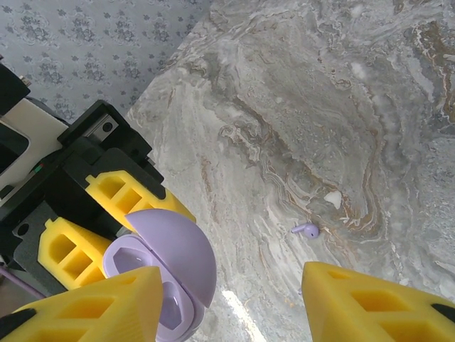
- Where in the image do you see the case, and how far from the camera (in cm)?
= (x=167, y=274), 11 cm
